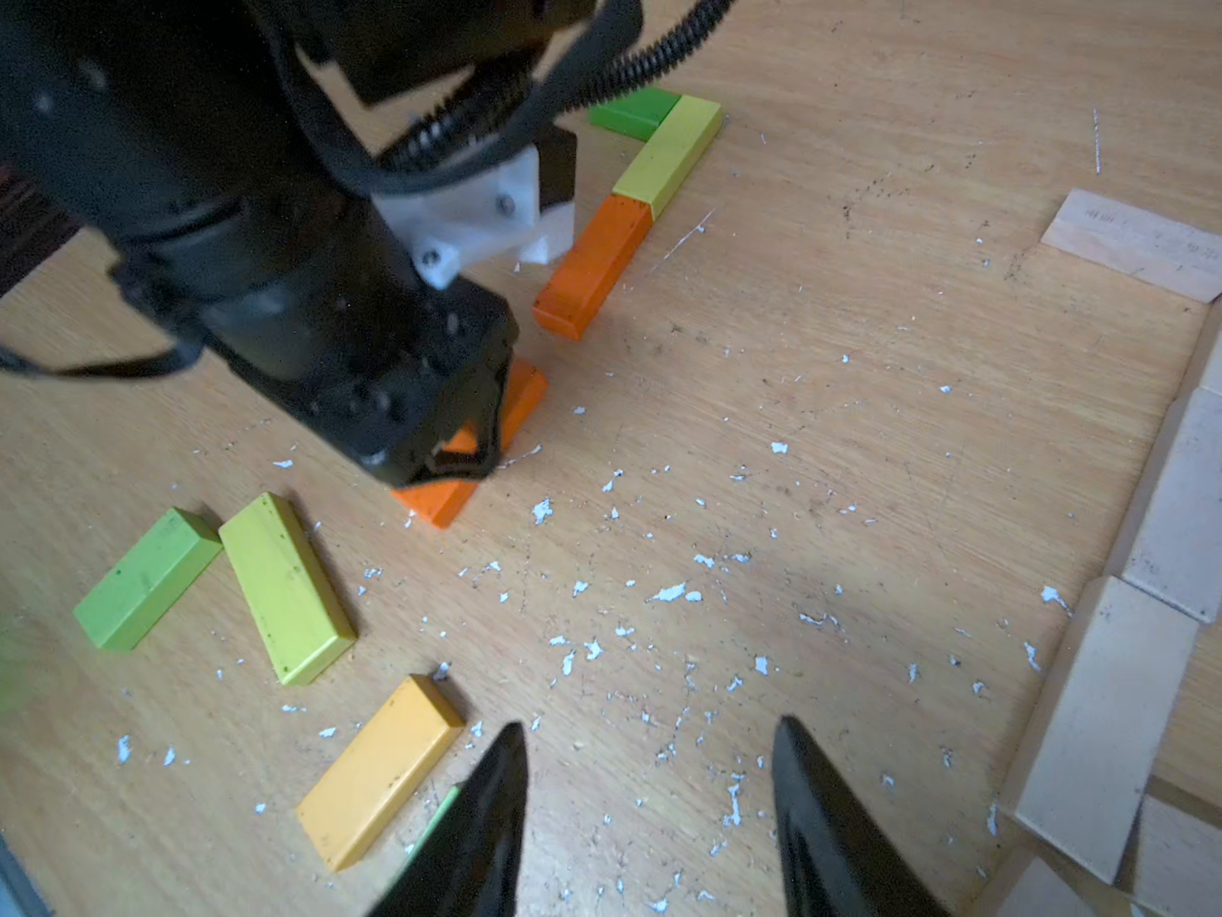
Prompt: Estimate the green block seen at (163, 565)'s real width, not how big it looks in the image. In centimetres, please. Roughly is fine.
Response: Around 3 cm

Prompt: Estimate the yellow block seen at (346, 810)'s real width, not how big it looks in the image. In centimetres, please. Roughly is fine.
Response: Around 3 cm

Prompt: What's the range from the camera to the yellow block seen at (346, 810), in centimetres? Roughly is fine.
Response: Around 19 cm

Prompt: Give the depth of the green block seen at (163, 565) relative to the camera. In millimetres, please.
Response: Around 250 mm

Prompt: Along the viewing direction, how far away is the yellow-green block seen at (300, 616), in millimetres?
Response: Around 230 mm

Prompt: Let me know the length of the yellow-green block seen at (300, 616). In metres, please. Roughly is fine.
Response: Around 0.09 m

